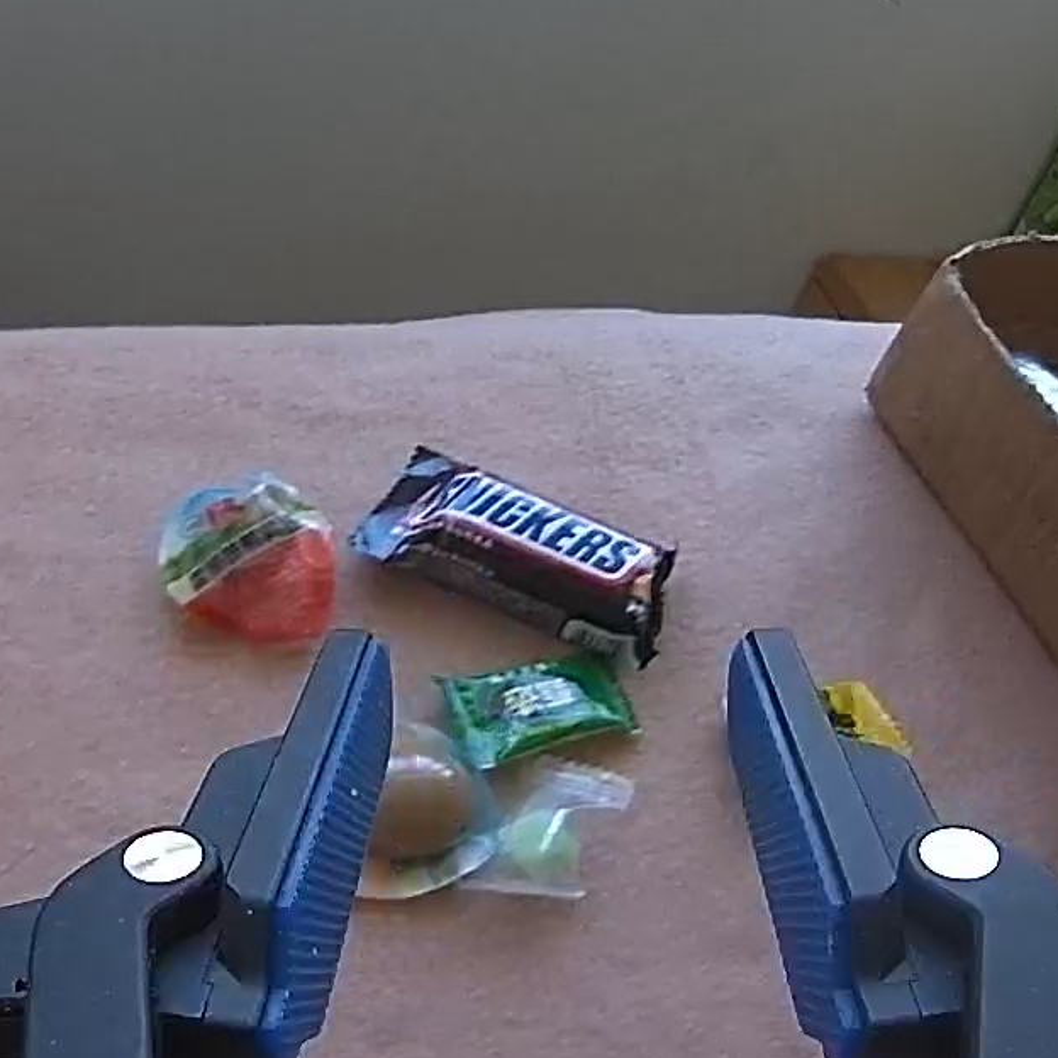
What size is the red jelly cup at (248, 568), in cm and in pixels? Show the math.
Actual span ≈ 3.7 cm
Edge pixels: (248, 484), (248, 645)
Span in the image = 645 - 484 = 161 px
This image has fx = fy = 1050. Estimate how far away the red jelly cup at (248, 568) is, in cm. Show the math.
Depth = focal length * actual span / span in the image = 1050 * 3.7 / 161 = 24.1 cm
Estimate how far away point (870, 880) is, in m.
0.07
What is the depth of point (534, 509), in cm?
25.2
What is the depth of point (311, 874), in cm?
7.9
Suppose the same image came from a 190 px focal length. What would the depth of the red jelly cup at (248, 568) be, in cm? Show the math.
Depth = focal length * actual span / span in the image = 190 * 3.7 / 161 = 4.4 cm
